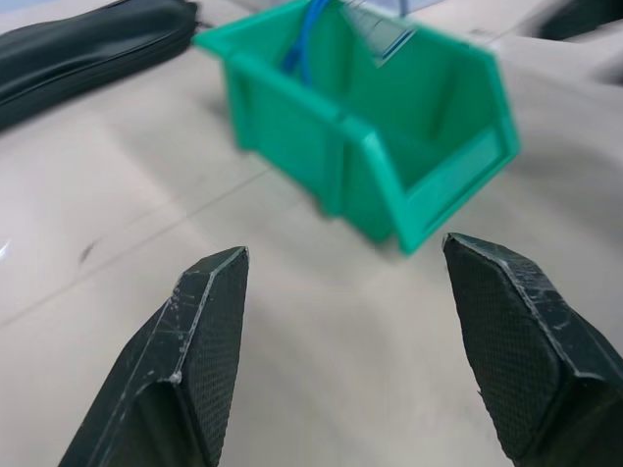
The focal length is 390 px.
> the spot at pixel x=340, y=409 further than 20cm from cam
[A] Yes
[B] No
B
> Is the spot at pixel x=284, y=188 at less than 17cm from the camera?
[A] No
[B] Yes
A
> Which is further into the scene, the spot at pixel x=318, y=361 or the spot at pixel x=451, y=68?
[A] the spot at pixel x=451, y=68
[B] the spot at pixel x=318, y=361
A
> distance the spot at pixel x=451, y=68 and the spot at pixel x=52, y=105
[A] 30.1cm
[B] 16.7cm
A
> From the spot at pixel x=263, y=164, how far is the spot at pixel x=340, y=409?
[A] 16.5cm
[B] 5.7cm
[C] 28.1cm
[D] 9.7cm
A
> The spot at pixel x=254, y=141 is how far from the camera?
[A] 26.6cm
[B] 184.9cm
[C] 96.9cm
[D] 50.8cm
A
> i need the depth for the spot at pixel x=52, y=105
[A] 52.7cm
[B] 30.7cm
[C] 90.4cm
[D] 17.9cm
B
